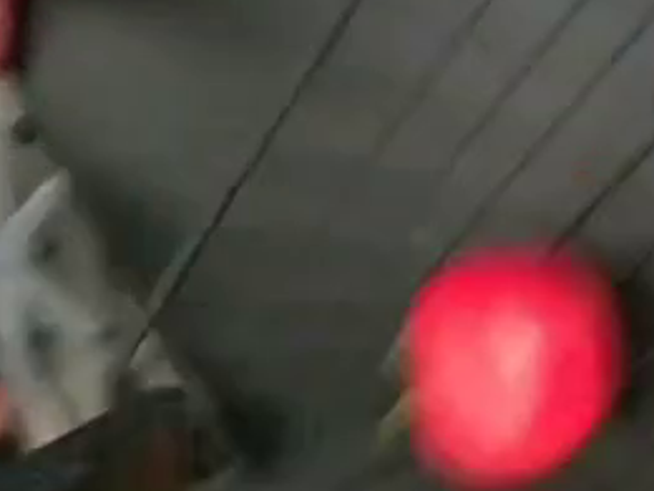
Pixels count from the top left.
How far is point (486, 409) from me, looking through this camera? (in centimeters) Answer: Approx. 24.6cm
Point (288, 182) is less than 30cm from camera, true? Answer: No
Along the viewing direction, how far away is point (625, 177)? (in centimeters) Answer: Approx. 27.5cm
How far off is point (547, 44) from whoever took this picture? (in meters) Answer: Approx. 0.294m
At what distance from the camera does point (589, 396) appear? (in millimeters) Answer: Approx. 240mm
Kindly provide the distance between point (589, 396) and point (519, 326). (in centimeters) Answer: Approx. 3.0cm
